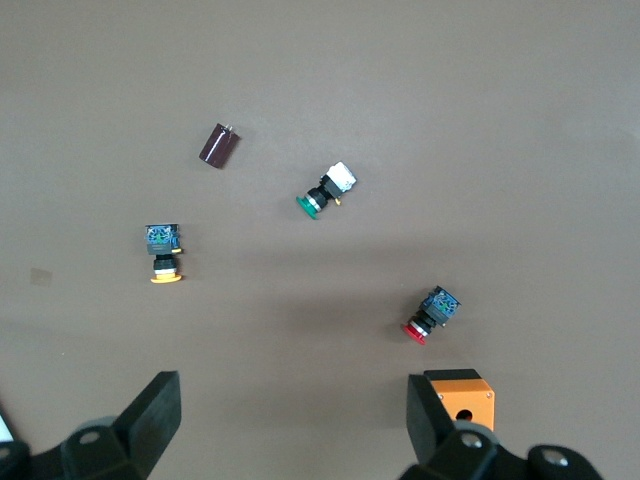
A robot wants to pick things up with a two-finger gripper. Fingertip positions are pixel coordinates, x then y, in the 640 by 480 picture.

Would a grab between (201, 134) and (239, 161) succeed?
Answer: Yes

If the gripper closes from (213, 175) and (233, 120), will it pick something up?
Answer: Yes

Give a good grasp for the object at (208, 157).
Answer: [[204, 136], [237, 157]]

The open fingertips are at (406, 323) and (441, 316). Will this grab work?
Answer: No

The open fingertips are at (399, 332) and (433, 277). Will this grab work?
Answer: No

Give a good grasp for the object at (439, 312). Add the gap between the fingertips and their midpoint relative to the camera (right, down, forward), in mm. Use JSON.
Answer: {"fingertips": [[410, 338], [447, 286]], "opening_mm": 90, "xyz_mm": [148, 100, 540]}

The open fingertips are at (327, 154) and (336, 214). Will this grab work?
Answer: Yes

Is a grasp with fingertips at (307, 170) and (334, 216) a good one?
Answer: Yes

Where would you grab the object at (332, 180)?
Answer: [[313, 174], [343, 209]]

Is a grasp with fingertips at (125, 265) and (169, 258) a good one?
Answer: No

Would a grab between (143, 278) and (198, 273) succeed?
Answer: Yes

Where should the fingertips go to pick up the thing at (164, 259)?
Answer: [[141, 251], [195, 250]]

